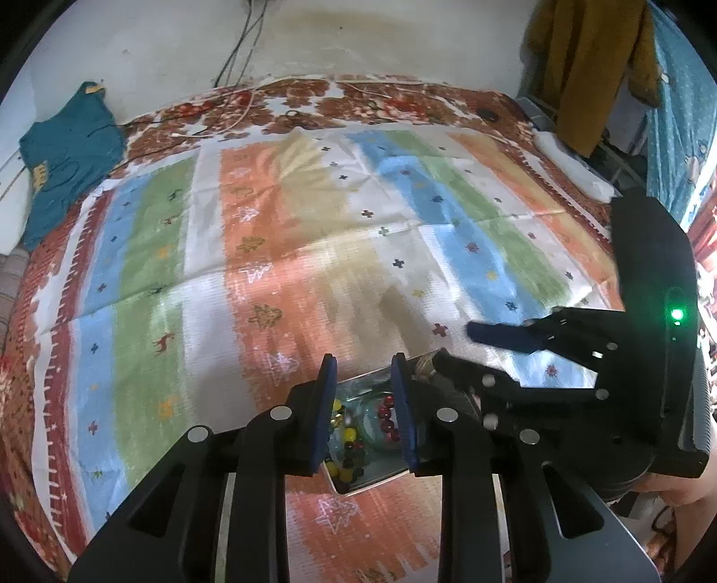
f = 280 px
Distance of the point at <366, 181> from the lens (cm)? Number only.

49

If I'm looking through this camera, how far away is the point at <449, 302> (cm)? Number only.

35

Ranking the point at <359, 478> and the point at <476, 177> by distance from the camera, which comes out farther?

point at <476, 177>

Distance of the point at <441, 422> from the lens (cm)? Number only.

7

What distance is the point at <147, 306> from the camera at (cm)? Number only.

28

